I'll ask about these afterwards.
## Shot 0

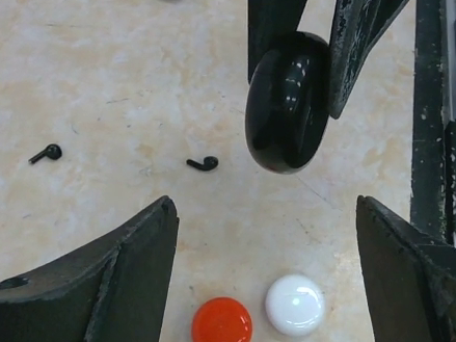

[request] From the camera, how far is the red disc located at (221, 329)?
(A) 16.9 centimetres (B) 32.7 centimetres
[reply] (B)
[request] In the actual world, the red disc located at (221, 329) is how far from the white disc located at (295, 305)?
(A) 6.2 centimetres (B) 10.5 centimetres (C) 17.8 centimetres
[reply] (A)
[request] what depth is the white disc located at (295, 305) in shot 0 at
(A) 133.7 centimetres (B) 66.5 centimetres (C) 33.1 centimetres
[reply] (C)
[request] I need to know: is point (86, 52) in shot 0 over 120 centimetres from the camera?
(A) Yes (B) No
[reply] (B)
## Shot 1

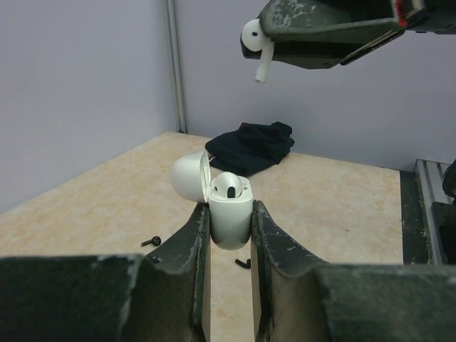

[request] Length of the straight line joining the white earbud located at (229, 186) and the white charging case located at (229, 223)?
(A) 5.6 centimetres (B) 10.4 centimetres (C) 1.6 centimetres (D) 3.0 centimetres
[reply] (C)
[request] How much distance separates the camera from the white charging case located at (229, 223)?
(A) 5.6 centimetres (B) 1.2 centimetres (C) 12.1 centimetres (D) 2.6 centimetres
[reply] (C)
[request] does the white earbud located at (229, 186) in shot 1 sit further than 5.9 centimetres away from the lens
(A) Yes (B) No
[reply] (A)
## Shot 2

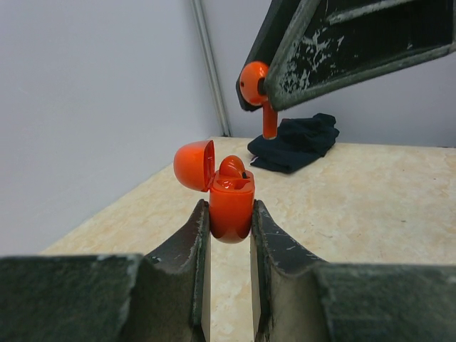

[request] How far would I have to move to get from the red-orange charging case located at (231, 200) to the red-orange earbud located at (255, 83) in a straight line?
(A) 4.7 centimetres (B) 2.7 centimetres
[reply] (A)
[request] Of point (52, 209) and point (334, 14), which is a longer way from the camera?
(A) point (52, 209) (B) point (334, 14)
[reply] (A)
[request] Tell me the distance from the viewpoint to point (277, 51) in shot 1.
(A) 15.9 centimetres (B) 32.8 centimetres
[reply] (A)
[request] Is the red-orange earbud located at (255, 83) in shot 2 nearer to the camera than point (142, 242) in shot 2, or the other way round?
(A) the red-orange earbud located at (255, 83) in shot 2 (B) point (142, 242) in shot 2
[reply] (A)
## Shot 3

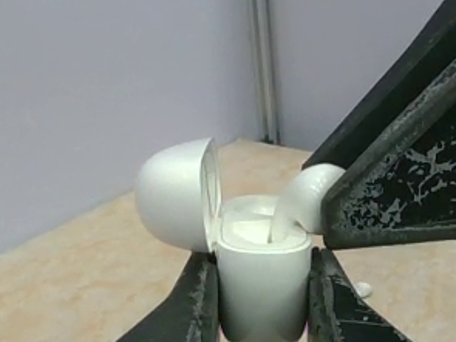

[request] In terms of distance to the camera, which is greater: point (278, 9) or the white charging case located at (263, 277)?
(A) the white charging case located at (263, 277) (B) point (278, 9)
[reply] (B)
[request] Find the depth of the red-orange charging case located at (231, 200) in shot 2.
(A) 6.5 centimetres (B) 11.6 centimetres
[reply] (B)
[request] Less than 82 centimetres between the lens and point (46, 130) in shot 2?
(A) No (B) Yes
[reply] (B)
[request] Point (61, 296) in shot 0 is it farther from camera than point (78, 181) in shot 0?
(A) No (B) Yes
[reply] (A)
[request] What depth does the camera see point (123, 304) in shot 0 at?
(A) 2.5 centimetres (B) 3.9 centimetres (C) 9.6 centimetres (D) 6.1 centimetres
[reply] (C)
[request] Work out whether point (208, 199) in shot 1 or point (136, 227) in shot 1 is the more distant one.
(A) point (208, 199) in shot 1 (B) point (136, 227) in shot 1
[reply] (B)
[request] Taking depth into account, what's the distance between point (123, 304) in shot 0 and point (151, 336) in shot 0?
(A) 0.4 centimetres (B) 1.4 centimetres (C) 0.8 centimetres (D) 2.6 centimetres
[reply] (D)
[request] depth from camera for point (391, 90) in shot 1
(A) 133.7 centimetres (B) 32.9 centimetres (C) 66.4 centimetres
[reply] (C)
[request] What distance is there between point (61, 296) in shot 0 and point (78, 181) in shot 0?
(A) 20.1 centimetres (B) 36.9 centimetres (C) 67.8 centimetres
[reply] (B)
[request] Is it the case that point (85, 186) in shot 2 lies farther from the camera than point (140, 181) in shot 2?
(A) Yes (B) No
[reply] (B)
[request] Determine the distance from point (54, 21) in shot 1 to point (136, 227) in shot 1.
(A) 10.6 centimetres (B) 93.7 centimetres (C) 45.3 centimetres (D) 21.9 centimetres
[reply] (C)
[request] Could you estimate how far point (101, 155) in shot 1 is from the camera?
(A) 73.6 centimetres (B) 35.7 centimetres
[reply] (A)
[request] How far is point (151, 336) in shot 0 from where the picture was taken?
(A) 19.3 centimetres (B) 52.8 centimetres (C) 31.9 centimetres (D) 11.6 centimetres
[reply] (D)
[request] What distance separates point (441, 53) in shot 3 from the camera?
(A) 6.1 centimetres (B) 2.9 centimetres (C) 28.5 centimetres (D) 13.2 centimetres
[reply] (D)
